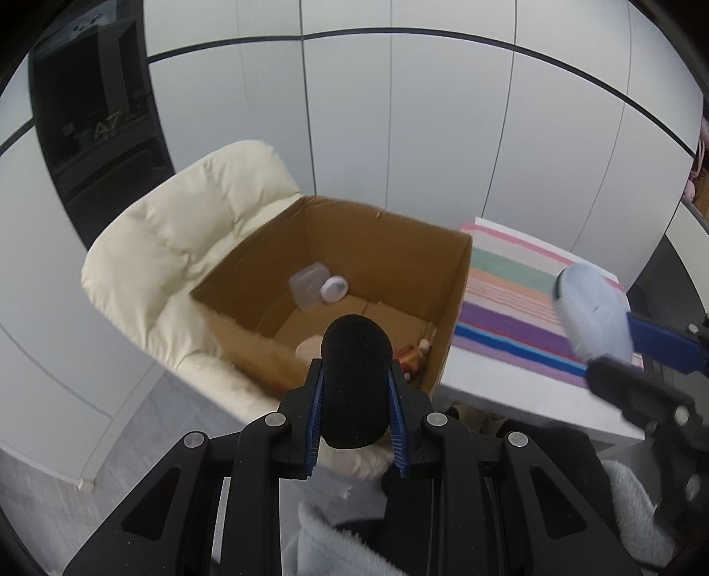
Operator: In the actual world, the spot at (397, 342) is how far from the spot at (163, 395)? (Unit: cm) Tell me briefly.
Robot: The estimated distance from the spot at (163, 395) to the spot at (397, 342) is 92.0 centimeters.
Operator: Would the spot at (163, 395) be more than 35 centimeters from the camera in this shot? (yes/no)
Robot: Yes.
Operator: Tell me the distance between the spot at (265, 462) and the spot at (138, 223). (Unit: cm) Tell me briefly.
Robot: The spot at (265, 462) and the spot at (138, 223) are 47.2 centimeters apart.
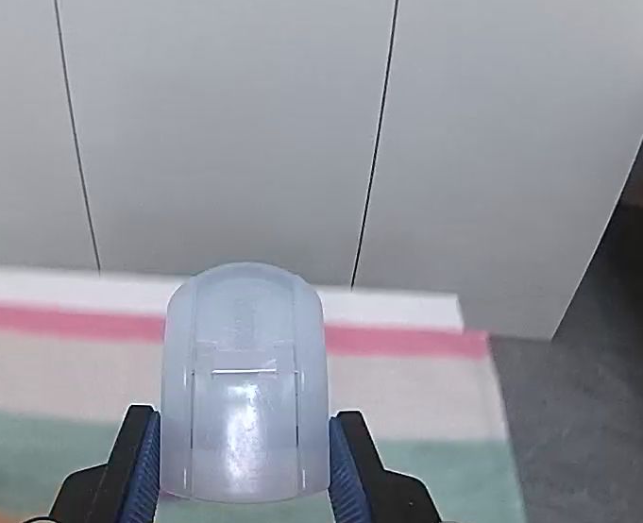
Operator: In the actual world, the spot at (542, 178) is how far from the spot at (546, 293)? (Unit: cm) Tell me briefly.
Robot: The estimated distance from the spot at (546, 293) to the spot at (542, 178) is 26.0 centimeters.
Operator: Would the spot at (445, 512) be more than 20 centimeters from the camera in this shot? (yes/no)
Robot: Yes.
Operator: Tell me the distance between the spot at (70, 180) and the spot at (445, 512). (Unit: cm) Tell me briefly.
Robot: The spot at (70, 180) and the spot at (445, 512) are 79.0 centimeters apart.
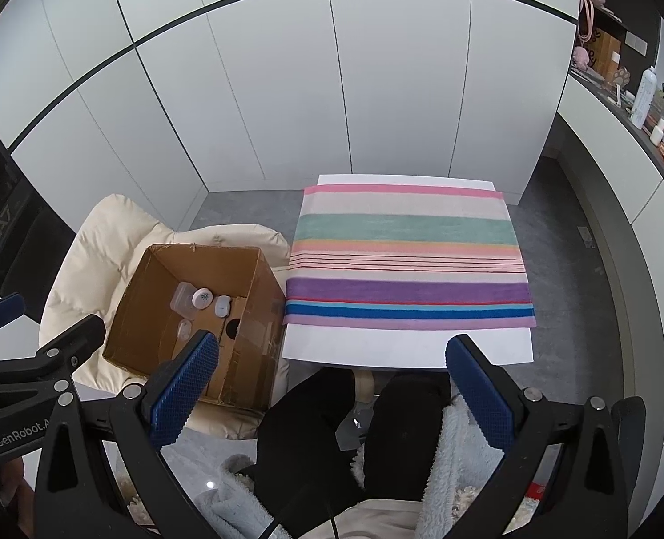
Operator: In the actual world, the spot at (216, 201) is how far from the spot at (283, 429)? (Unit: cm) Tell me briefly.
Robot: The estimated distance from the spot at (283, 429) to the spot at (216, 201) is 138.2 centimeters.
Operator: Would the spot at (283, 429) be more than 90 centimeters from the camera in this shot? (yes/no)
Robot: No.
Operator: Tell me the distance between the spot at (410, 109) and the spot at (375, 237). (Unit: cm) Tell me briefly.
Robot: The spot at (410, 109) and the spot at (375, 237) are 63.2 centimeters apart.
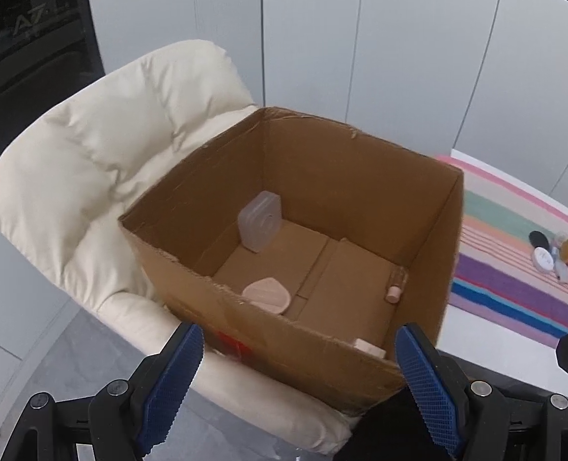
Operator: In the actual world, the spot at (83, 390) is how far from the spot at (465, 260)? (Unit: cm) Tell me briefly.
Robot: The estimated distance from the spot at (465, 260) to the spot at (83, 390) is 105.9 centimeters.
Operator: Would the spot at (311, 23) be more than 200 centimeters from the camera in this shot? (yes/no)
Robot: No.
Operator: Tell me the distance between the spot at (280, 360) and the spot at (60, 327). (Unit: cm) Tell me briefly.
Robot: The spot at (280, 360) and the spot at (60, 327) are 94.9 centimeters apart.
